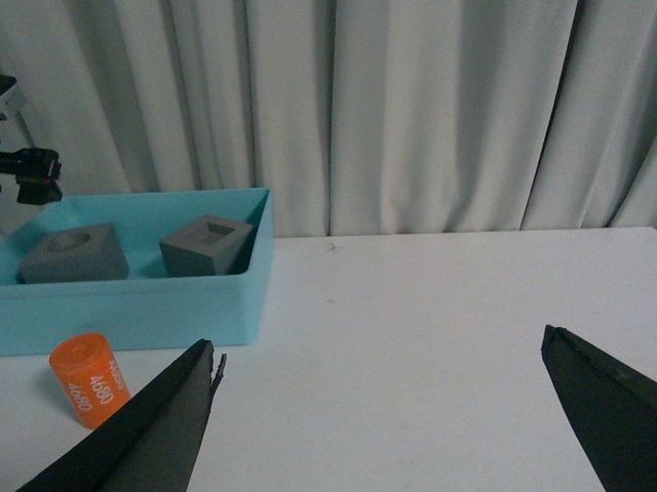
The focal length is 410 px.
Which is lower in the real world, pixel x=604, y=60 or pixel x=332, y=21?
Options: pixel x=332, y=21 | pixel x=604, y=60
pixel x=604, y=60
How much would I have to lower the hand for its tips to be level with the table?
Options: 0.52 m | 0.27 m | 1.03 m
0.27 m
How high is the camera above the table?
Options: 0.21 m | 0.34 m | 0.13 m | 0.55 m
0.34 m
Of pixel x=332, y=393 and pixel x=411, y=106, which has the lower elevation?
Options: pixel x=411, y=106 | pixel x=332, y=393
pixel x=332, y=393
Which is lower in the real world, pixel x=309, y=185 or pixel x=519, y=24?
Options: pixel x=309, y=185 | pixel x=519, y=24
pixel x=309, y=185
